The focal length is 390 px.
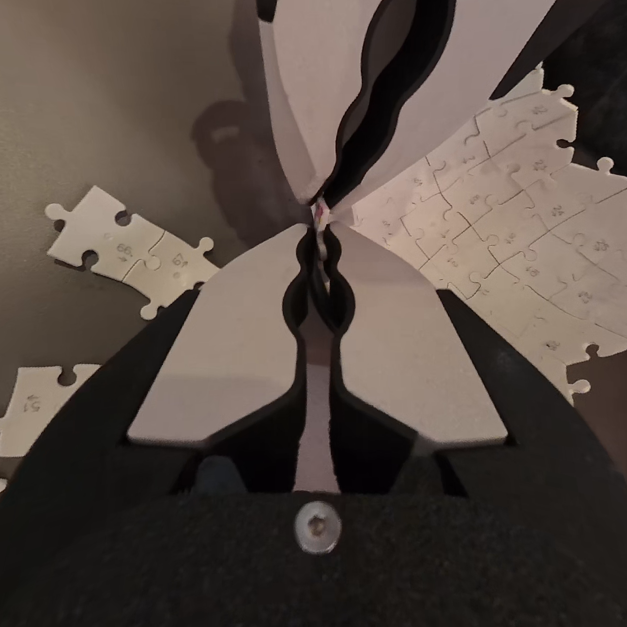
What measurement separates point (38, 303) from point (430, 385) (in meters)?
0.132

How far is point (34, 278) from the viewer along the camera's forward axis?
135 mm

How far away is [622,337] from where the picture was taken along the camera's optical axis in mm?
152

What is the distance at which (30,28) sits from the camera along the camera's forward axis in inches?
5.08

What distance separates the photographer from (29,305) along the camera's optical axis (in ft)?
0.443

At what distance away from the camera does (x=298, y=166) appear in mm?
107

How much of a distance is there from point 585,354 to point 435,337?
4.60 inches

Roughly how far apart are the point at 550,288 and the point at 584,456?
0.134 metres

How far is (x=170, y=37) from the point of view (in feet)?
0.490

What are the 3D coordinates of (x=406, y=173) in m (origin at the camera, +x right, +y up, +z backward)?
(0.046, 0.069, -0.179)

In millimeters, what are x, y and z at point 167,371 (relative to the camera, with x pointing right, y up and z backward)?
(-27, -10, -78)

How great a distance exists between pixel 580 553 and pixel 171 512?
0.053m

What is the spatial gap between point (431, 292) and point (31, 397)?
0.431ft

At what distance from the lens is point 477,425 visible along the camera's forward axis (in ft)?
0.223

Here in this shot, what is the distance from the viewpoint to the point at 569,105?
0.139 m

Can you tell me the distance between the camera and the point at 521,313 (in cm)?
18.1

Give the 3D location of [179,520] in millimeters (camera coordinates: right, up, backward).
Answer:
(-17, -25, -55)
